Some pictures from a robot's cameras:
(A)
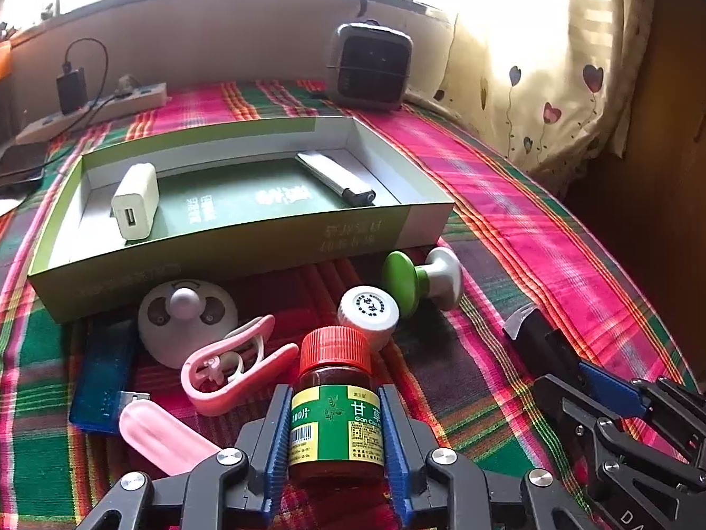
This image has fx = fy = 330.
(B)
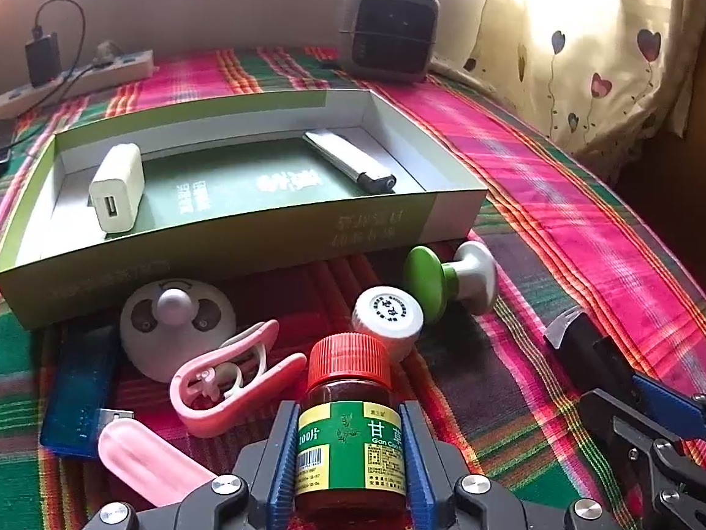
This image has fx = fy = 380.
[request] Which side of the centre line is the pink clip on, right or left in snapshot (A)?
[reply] left
